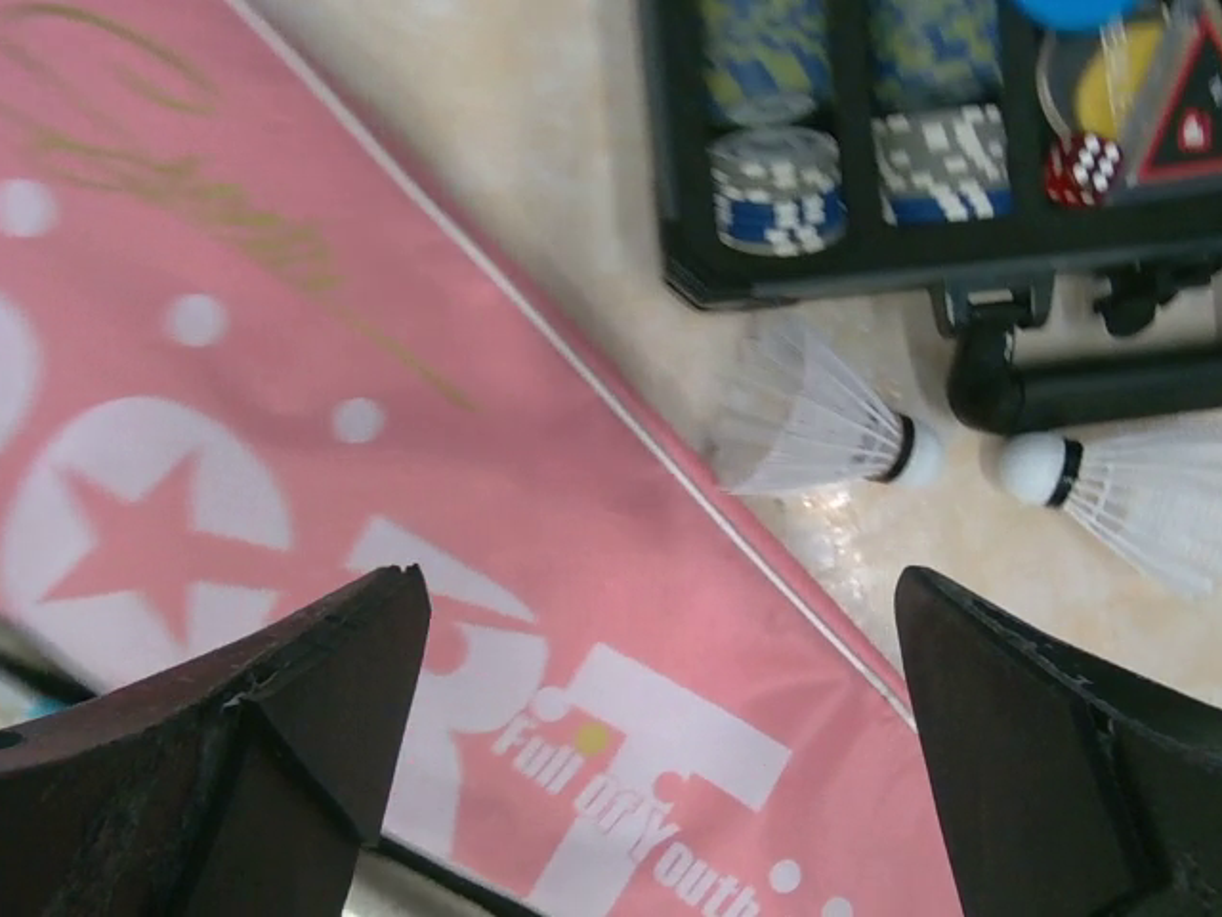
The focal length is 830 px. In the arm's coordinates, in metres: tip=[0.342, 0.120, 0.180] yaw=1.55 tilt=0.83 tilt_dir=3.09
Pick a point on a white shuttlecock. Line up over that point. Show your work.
White shuttlecock: at (1159, 486)
Going straight down, the gripper lands at: (648, 508)
Offset right in the image ≈ 0.176 m
Offset up in the image ≈ 0.010 m
Image right, in the arm's axes = (cos(yaw), sin(yaw)) = (cos(1.55), sin(1.55)) = (0.021, 1.000)
Image up, in the arm's axes = (-sin(yaw), cos(yaw)) = (-1.000, 0.021)
Move = offset right × image right + offset up × image up = 0.176 × (0.021, 1.000) + 0.010 × (-1.000, 0.021) = (-0.006, 0.176) m
Target = tip + move = (0.342, 0.120) + (-0.006, 0.176) = (0.336, 0.296) m
Distance to move = √((-0.006)² + 0.176²) = 0.176 m
Lined up before moving (within 0.02 m)? 0.176 ≥ 0.02, so no
